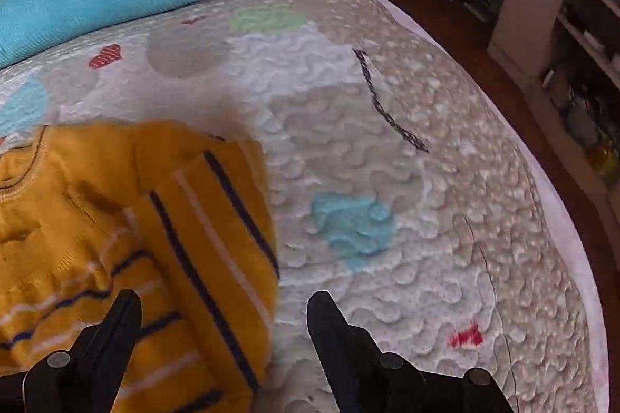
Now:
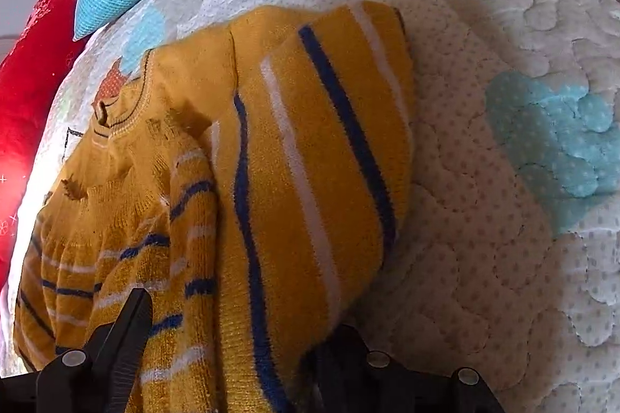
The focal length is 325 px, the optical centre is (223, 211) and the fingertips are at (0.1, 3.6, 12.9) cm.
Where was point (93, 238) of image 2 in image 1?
out of view
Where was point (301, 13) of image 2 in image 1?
[193, 136]
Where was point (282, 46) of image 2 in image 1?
[193, 163]
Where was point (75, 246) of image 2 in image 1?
out of view
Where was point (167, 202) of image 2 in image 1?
[96, 265]
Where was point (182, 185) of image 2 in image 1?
[123, 252]
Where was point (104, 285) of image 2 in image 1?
[38, 331]
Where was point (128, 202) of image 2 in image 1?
[38, 263]
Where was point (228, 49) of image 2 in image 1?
[128, 147]
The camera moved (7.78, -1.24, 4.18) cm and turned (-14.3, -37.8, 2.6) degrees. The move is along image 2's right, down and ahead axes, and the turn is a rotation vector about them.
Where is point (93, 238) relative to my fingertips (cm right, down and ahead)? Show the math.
Same point in image 1: out of view, so can't triangulate
Depth by eye ≈ 20.2 cm
Right of the camera ≈ -8.6 cm
Down from the camera ≈ 1.8 cm
From the fingertips = (right, down, depth) - fingertips = (-8.6, 1.8, 20.2) - (0.1, 3.6, 12.9) = (-8.7, -1.8, 7.3) cm
Between the fingers? no
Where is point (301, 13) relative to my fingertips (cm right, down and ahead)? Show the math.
Same point in image 1: (193, 136)
Lens distortion: too large to triangulate
Depth by eye ≈ 13.9 cm
Right of the camera ≈ 3.9 cm
Down from the camera ≈ -10.0 cm
From the fingertips = (right, down, depth) - fingertips = (3.9, -10.0, 13.9) - (0.1, 3.6, 12.9) = (3.8, -13.6, 1.0) cm
Between the fingers? no
